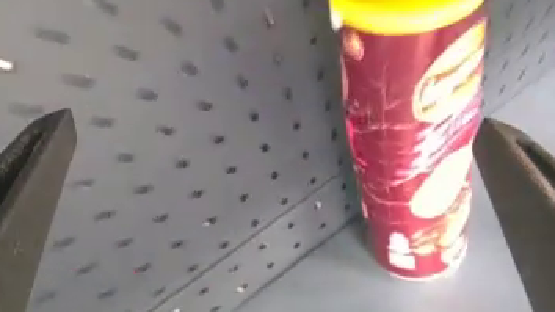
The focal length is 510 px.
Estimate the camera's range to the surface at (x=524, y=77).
It's roughly 472 mm from the lens.
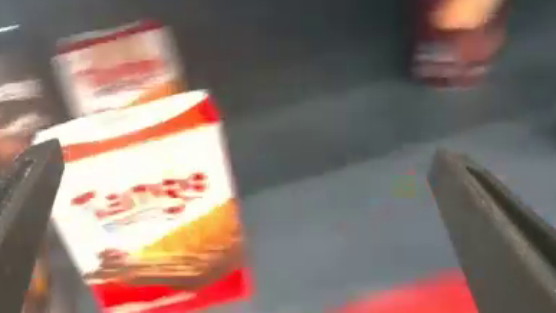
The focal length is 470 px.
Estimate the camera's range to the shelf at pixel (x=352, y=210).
It's roughly 365 mm from the lens.
